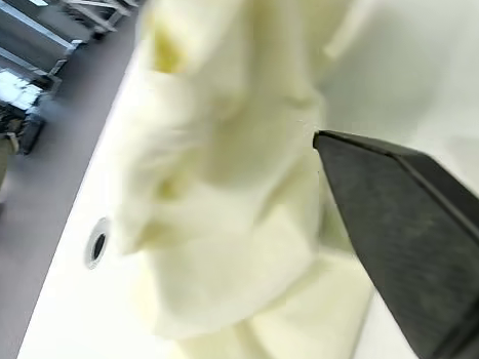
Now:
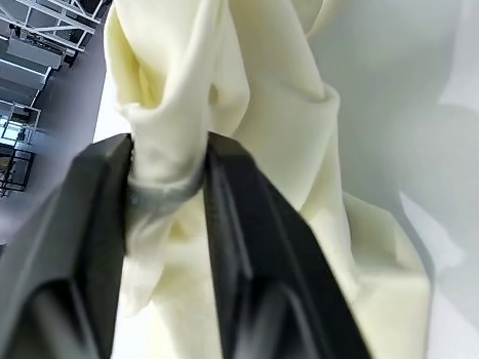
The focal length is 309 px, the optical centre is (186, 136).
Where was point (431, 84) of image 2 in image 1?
[414, 111]
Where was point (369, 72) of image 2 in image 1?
[367, 93]
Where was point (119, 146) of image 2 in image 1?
moved
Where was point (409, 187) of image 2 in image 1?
hidden
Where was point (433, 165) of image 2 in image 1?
hidden
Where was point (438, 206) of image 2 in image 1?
hidden
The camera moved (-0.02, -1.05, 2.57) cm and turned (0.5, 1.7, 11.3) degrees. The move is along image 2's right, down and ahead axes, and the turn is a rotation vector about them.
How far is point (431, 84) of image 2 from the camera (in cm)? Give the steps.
Same point in image 1: (414, 111)
Lens distortion: small
Without the rotation = (414, 111) rotated by (-0.5, -1.7, -11.3) degrees = (391, 72)
Parallax in x = 391 − 431 = -40 px
Pixels from centre = 391 − 186 = 205 px
Depth = (focal length × move right − pixels from centre × move ahead) ÷ parallax = (309 × (-0.02) − 205 × 2.57) ÷ (-40) = (-6.18 − 526.85) ÷ (-40) = -533.03 ÷ (-40) = 13.3 cm
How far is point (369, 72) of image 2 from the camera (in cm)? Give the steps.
Same point in image 1: (367, 93)
Lens distortion: small
Without the rotation = (367, 93) rotated by (-0.5, -1.7, -11.3) degrees = (343, 63)
Parallax in x = 343 − 369 = -26 px
Pixels from centre = 343 − 186 = 157 px
Depth = (focal length × move right − pixels from centre × move ahead) ÷ parallax = (309 × (-0.02) − 157 × 2.57) ÷ (-26) = (-6.18 − 403.49) ÷ (-26) = -409.67 ÷ (-26) = 15.8 cm
